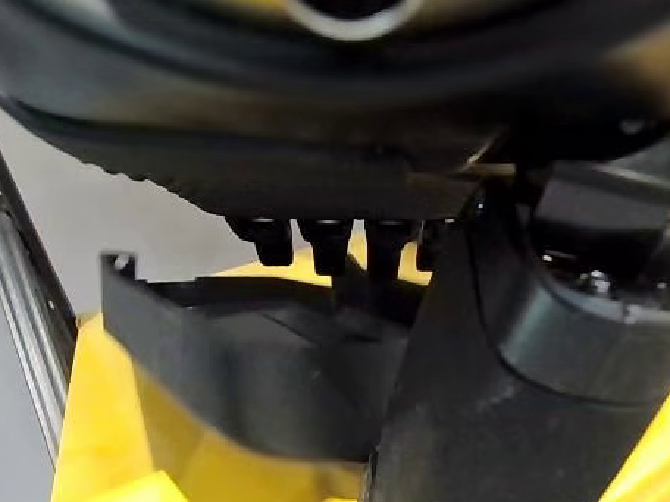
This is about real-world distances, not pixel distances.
Q1. Measure the straight-line distance from the spot at pixel x=490, y=178 to the spot at pixel x=62, y=30.
A1. 5.8 cm

Q2. Please tell me the depth of the spot at pixel x=585, y=232 as seen from the camera.
A2. 6.2 cm

Q3. Based on this photo, what's the distance between the spot at pixel x=585, y=232 and the spot at pixel x=91, y=144?
A3. 7.1 cm

Q4. Compute the norm of the vector from the spot at pixel x=312, y=370 to the spot at pixel x=385, y=445.
A4. 2.2 cm

Q5. Which has more distance from the camera: the spot at pixel x=312, y=370 or the spot at pixel x=91, y=144?
A5. the spot at pixel x=312, y=370

